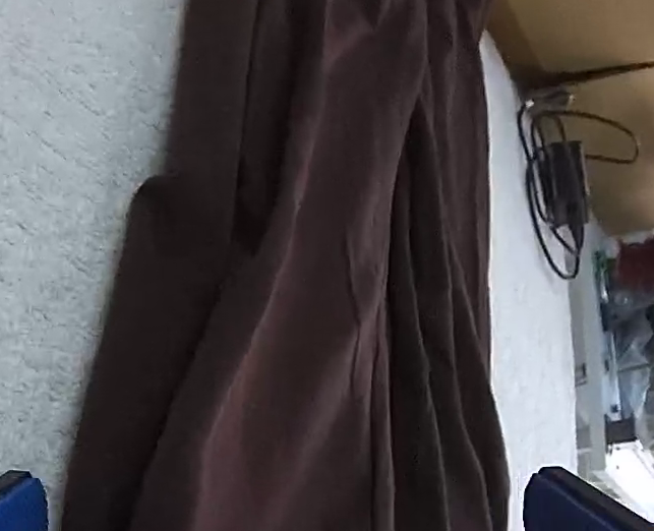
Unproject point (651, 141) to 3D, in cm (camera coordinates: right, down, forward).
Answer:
(31.8, -12.2, 68.8)

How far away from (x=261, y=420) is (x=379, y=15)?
188 mm

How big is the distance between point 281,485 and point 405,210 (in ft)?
0.491

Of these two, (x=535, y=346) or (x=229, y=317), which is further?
(x=535, y=346)

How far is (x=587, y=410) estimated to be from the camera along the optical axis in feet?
2.248

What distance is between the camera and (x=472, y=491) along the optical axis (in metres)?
0.294

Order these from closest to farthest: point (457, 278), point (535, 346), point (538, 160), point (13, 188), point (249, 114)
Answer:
point (13, 188)
point (249, 114)
point (457, 278)
point (535, 346)
point (538, 160)

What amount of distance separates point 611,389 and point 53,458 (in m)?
0.672

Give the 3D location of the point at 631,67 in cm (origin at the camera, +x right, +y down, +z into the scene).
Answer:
(25.8, -16.8, 59.0)

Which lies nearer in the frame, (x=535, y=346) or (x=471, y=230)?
(x=471, y=230)

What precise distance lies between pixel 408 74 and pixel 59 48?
0.570ft

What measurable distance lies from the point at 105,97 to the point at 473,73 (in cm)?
27.5

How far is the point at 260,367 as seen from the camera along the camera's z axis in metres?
0.195

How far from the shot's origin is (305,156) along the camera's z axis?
0.222 meters

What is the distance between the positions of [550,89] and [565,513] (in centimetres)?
56.3

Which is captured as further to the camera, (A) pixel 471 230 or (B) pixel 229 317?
(A) pixel 471 230

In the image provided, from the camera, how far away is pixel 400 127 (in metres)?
0.302

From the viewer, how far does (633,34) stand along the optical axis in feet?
1.818

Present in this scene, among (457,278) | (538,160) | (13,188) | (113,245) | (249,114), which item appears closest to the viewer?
(13,188)

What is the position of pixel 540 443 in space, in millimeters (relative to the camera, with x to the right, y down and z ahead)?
(144, 117, 484)

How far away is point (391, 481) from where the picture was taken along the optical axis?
0.230 meters

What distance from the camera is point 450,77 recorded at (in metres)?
0.375

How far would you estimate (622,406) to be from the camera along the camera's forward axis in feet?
2.475
